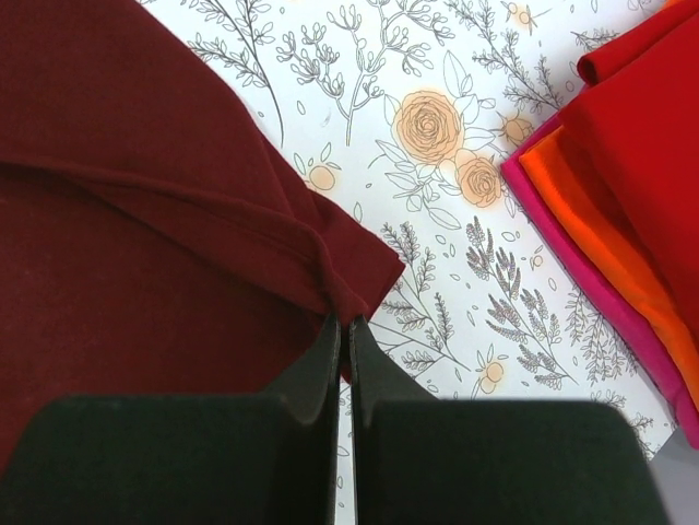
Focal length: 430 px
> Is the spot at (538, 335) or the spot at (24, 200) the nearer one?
The spot at (24, 200) sits closer.
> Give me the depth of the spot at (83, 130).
It's 6.7 in away.
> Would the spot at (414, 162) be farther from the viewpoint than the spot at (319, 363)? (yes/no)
yes
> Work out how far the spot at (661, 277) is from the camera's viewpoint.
The spot at (661, 277) sits about 8.5 in away.
